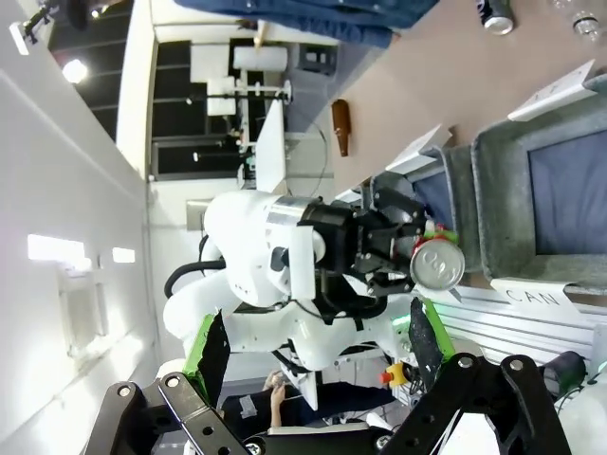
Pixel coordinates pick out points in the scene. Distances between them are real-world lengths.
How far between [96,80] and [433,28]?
527.2 centimetres

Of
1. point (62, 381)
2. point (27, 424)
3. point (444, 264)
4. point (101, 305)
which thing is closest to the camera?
point (444, 264)

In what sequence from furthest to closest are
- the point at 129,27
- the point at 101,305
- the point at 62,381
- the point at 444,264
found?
1. the point at 129,27
2. the point at 101,305
3. the point at 62,381
4. the point at 444,264

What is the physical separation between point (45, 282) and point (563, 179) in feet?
9.139

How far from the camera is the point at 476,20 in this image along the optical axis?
50.3cm

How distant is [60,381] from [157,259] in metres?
3.058

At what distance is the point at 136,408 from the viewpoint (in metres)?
0.091

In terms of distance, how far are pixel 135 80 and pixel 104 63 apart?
0.635 meters

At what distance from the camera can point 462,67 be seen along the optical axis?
569mm

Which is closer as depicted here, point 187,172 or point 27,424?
point 27,424

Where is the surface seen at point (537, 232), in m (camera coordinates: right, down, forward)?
(0.357, -0.008, 0.428)

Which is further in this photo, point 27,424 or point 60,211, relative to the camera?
point 60,211

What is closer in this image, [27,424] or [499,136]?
[499,136]

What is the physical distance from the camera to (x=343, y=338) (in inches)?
37.81

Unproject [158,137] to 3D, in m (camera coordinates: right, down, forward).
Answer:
(-2.095, -1.513, 4.804)

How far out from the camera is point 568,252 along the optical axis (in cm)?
37.3

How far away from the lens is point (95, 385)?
98.31 inches

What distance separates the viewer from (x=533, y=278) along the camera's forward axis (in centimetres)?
40.6

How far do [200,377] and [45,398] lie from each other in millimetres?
2523

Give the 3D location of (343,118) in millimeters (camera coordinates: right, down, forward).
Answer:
(147, -376, 1043)

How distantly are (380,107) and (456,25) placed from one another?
0.357m

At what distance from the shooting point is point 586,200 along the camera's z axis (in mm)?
331

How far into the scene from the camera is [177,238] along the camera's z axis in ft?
16.234
